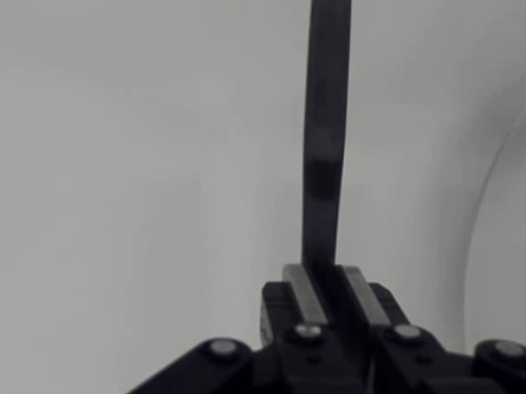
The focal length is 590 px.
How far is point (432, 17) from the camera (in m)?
0.218
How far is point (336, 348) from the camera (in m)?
0.119
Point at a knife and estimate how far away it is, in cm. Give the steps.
Position in the image: (327, 87)
Edge pixels: (304, 115), (345, 117)
Size in pixels = √((345 - 304)² + (117 - 115)²) = 41 px
Real size ≈ 1.1 cm
Distance = focal length × real size / size in pixels = 590 × 1.1 / 41 = 15.8 cm
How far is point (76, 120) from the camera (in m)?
0.267
